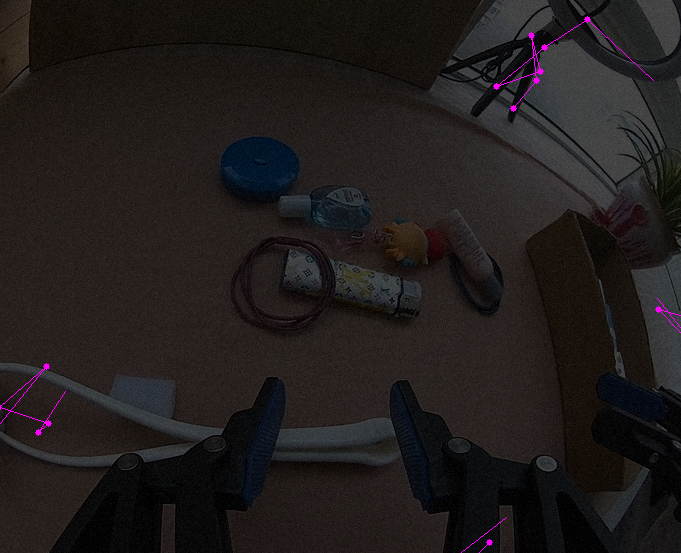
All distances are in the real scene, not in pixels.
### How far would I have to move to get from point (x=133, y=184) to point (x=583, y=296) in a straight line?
Approximately 13.4 inches.

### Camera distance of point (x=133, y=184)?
The camera is 5.9 inches from point (x=133, y=184).

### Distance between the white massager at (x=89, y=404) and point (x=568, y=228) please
Approximately 14.0 inches.

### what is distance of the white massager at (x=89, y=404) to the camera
About 3.8 inches from the camera.

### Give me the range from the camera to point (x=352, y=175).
Roughly 8.3 inches from the viewpoint.

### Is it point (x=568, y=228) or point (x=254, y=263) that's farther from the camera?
That's point (x=568, y=228).

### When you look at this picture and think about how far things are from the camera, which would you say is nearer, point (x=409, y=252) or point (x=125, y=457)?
Going with point (x=125, y=457).

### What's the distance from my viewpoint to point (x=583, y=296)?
The camera is 7.6 inches from point (x=583, y=296).

